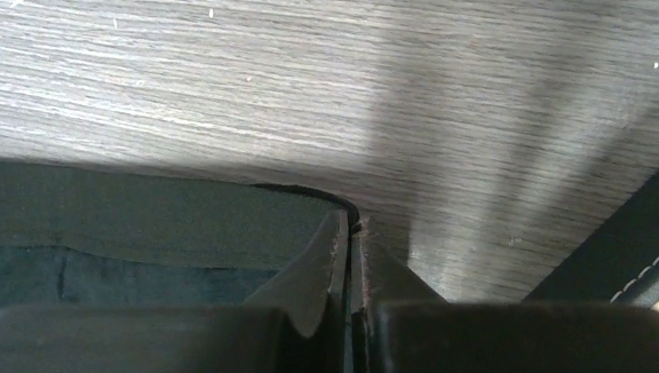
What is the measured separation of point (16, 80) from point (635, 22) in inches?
9.50

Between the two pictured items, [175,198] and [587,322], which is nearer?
[587,322]

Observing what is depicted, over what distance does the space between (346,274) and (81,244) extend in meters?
0.18

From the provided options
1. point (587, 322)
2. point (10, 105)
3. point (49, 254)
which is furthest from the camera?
point (49, 254)

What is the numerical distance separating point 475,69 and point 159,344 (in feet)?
0.49

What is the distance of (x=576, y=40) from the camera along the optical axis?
149 mm

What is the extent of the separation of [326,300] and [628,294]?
8.4 centimetres

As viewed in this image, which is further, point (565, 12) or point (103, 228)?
point (103, 228)

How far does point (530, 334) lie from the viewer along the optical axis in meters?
0.03

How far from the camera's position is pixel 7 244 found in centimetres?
25.4

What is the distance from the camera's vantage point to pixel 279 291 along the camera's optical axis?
3.48 inches

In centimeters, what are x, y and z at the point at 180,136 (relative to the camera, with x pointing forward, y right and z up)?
(20.1, -5.9, 2.0)

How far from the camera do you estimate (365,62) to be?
0.562ft

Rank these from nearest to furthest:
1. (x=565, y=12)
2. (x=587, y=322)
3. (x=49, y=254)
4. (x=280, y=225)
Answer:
(x=587, y=322)
(x=565, y=12)
(x=280, y=225)
(x=49, y=254)

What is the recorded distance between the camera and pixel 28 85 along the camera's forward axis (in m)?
0.22

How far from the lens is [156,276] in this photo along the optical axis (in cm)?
22.9

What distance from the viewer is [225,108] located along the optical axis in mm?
192

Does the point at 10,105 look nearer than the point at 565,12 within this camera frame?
No

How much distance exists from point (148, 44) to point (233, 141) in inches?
2.02

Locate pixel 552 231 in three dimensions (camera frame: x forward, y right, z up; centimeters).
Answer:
(16.6, 7.7, -1.6)

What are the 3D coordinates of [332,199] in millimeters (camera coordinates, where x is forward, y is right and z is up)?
(188, 1, -5)

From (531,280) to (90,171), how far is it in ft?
0.61

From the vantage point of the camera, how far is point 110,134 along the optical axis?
211mm
